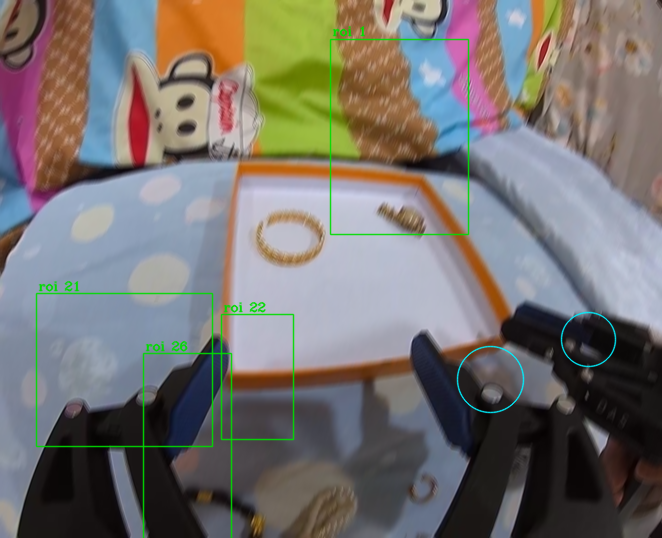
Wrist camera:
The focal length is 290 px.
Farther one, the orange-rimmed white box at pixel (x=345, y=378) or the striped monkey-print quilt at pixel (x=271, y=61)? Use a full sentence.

Measured from the camera, the farther of the orange-rimmed white box at pixel (x=345, y=378) and the striped monkey-print quilt at pixel (x=271, y=61) is the striped monkey-print quilt.

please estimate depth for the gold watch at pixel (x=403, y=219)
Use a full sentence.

The depth at the gold watch at pixel (x=403, y=219) is 27.5 centimeters.

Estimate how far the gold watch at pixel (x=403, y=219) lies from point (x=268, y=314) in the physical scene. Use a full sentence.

The 3D distance between point (x=268, y=314) and the gold watch at pixel (x=403, y=219) comes to 16.4 centimeters.

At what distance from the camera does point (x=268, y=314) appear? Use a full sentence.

The distance from the camera to point (x=268, y=314) is 18.9 centimeters.

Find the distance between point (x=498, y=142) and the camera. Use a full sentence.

Seen from the camera, point (x=498, y=142) lies at a depth of 46.9 centimeters.

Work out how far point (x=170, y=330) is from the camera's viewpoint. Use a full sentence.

Point (x=170, y=330) lies at roughly 16.5 centimeters from the camera.

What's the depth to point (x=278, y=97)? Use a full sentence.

Point (x=278, y=97) sits 35.5 centimeters from the camera.

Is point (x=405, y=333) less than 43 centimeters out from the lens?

Yes.

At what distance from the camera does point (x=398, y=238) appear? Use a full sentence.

Point (x=398, y=238) lies at roughly 27.1 centimeters from the camera.

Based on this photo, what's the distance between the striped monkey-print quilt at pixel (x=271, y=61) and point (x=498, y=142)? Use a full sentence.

Point (x=498, y=142) lies at a distance from the striped monkey-print quilt at pixel (x=271, y=61) of about 45.6 centimeters.

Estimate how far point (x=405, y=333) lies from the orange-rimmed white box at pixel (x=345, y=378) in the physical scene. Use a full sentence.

The segment joining the orange-rimmed white box at pixel (x=345, y=378) and point (x=405, y=333) has a length of 6.5 centimeters.

